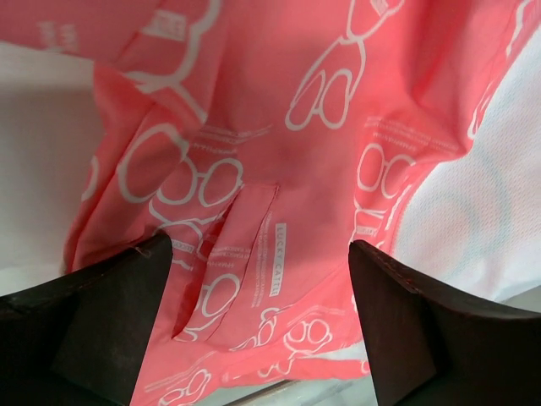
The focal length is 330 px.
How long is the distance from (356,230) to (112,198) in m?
0.127

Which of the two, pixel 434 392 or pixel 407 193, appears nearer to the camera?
pixel 434 392

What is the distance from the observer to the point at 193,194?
0.126 meters

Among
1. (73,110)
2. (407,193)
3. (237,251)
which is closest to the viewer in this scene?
(73,110)

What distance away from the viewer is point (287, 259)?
0.561ft

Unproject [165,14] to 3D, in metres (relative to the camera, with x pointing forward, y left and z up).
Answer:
(0.082, 0.026, 0.047)

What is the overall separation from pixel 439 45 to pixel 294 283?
13.0 centimetres

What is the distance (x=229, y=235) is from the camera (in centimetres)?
15.0

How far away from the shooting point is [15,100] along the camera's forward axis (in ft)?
0.301

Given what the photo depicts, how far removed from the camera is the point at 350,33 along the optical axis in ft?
0.386

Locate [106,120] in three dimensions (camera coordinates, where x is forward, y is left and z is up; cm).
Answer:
(9.7, 4.8, 2.5)

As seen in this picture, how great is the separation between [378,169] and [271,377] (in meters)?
0.200

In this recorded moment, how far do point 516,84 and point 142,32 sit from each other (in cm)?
20.3

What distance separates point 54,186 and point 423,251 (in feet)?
0.730

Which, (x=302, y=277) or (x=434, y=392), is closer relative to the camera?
(x=434, y=392)

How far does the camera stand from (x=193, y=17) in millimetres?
84

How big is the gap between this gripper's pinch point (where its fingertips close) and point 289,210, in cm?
2.3

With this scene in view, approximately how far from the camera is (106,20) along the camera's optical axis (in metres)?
0.076

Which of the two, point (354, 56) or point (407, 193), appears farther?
point (407, 193)

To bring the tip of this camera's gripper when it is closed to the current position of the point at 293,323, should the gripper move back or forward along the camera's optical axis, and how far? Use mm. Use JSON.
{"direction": "forward", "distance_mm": 68}

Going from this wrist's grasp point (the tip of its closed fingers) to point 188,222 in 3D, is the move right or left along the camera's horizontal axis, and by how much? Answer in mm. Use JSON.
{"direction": "left", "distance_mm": 27}

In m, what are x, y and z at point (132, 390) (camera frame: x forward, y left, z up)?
(0.114, 0.048, -0.064)

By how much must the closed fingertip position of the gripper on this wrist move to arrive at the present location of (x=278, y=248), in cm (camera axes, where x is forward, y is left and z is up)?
(1.6, -1.0, -0.4)

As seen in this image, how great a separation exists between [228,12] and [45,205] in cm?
8.8

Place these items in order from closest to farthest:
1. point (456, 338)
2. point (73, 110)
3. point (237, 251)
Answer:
point (456, 338) → point (73, 110) → point (237, 251)

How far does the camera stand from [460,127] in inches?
5.90

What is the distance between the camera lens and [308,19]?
10.4cm
